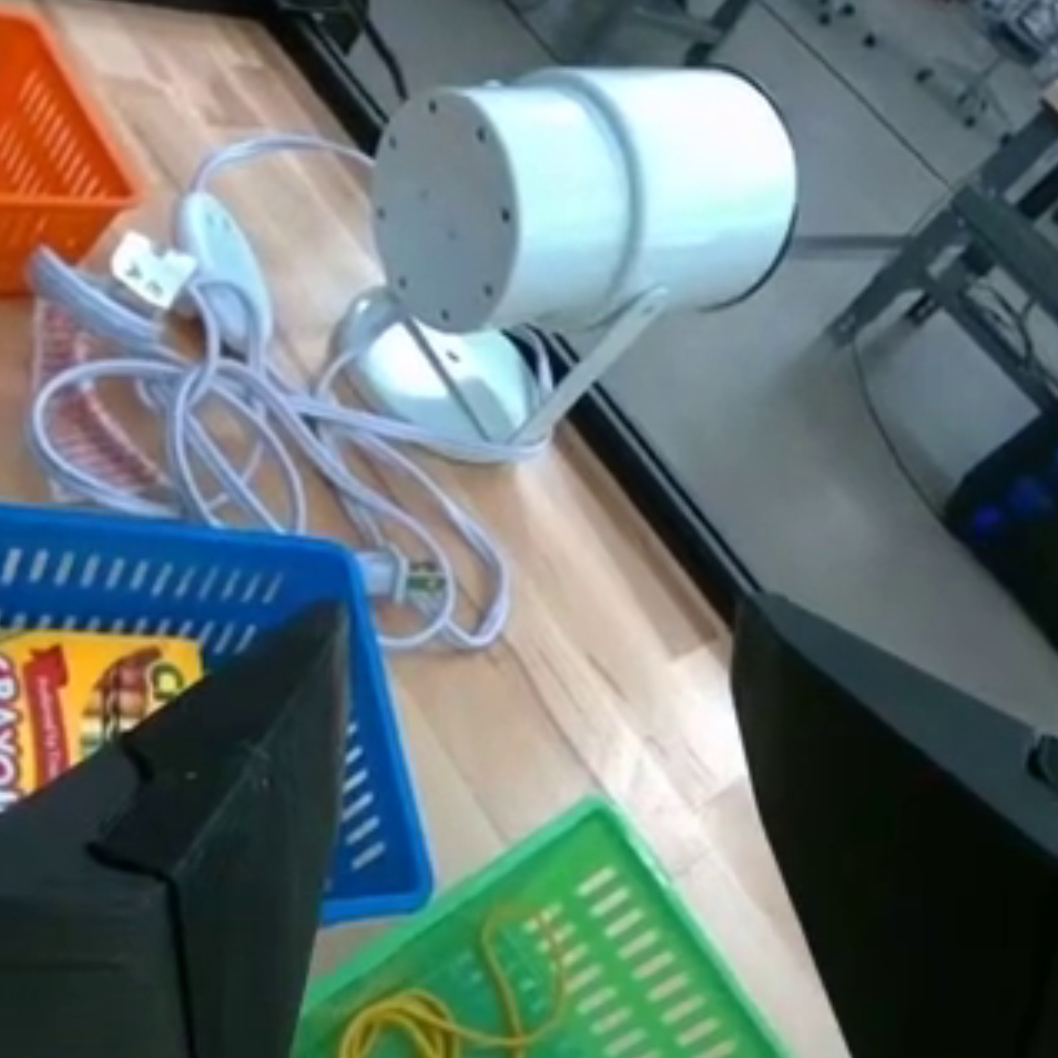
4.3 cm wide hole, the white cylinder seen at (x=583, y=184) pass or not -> No.
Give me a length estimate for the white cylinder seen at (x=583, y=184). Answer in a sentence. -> At full length, the white cylinder seen at (x=583, y=184) measures close to 17.1 cm.
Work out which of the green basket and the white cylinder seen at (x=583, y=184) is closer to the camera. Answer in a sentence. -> Depth-wise, of the green basket and the white cylinder seen at (x=583, y=184), the nearer is the green basket.
